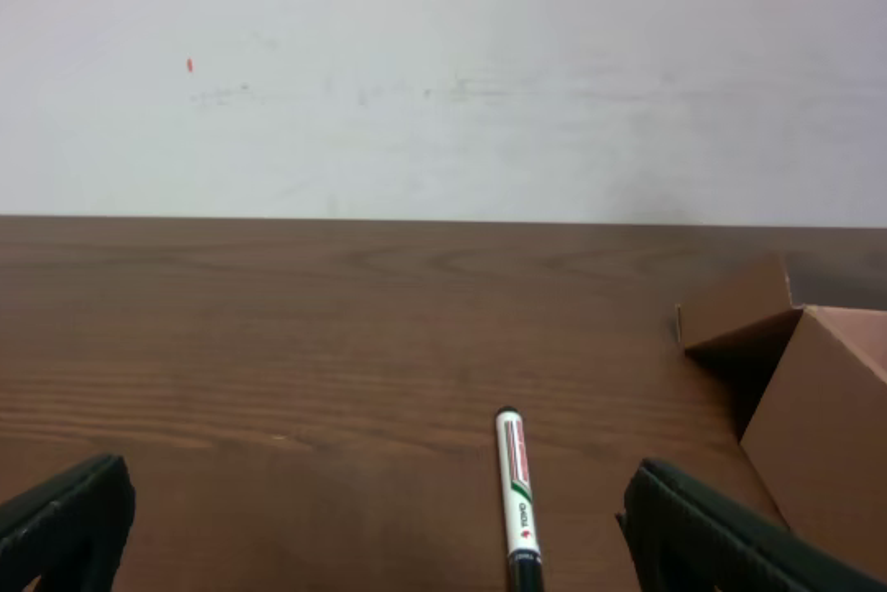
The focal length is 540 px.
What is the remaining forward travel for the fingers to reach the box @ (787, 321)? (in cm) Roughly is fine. Roughly 18cm.
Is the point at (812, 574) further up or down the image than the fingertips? Down.
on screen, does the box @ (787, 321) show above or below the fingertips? Above.
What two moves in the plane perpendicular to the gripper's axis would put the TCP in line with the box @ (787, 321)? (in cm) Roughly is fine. 23cm to the right and 7cm down.
